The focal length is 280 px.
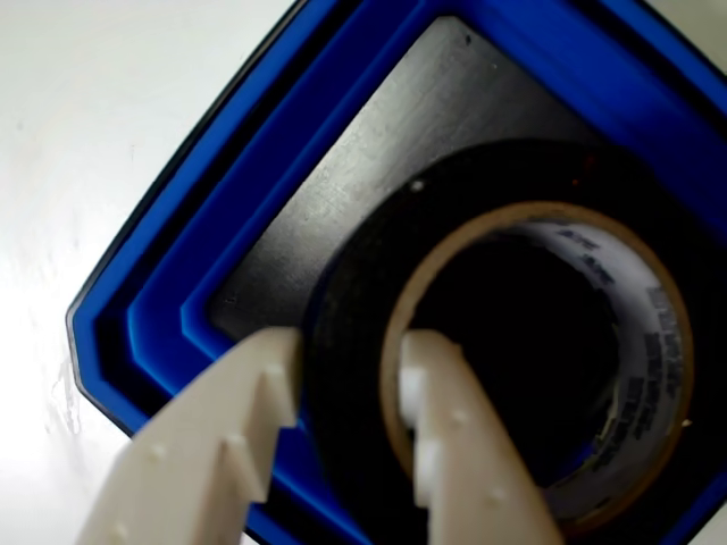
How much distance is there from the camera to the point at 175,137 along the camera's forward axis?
0.576 feet

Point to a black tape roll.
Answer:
(364, 273)

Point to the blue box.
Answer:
(227, 217)
